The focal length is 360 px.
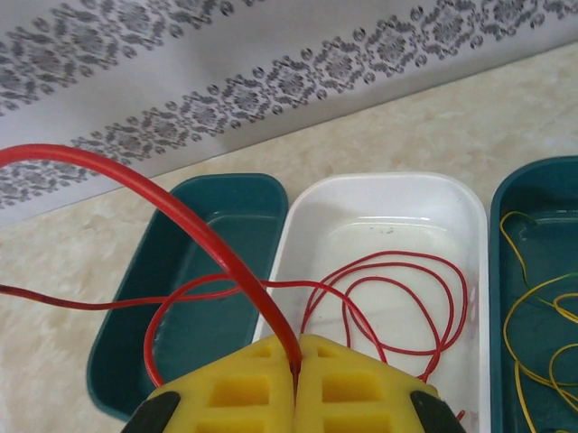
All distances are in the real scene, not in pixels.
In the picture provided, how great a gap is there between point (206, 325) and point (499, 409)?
0.270m

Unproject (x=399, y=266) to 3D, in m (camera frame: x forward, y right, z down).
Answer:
(0.331, 0.103, 0.043)

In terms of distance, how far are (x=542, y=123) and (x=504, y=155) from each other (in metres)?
0.053

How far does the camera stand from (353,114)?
1.508 feet

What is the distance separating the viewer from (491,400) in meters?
0.204

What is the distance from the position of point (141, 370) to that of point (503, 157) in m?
0.427

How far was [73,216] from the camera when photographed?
56.9cm

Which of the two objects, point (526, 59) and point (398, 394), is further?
point (526, 59)

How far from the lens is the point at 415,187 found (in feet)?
1.019

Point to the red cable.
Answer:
(218,244)

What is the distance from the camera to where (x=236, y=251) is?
40.9cm

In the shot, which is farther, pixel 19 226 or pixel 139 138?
pixel 19 226

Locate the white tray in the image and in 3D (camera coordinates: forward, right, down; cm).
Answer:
(380, 185), at (32.2, 8.3, -3.2)

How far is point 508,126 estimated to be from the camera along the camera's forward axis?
367 mm

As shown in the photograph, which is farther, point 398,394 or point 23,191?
point 23,191

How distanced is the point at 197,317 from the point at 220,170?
20.7 centimetres

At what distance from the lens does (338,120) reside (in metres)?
0.462

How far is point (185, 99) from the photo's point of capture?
1.428 ft

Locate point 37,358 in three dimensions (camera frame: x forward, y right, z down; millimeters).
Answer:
(440, -316, 173)

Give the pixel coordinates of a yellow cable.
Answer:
(505, 332)
